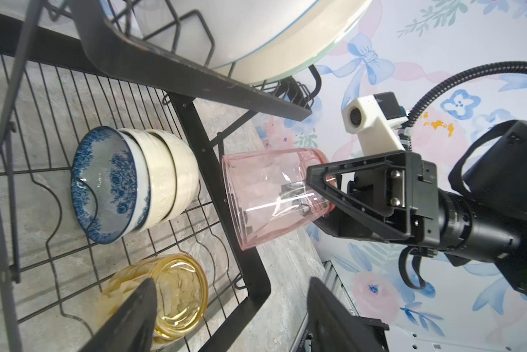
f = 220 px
Q1. How far would the fingers have to move in a straight line to touch the pink tumbler located at 273,202? No need to be exact.
A1. I estimate 4 inches.

Q2. how far left-right is the dish rack located at 51,85 relative to the hand
No need to be exact.
A2. 10 inches left to line up with the dish rack located at 51,85.

Q3. The blue-and-white patterned bowl located at 110,170 - right of the hand or not? (Y/N)
A3. N

Q4. how far ahead along the gripper direction is the dish rack located at 51,85
No need to be exact.
A4. Something like 11 inches.

Q5. Along the gripper's forward direction, how far do the fingertips have left to the blue-and-white patterned bowl located at 110,170? No need to be exact.
A5. 7 inches ahead.

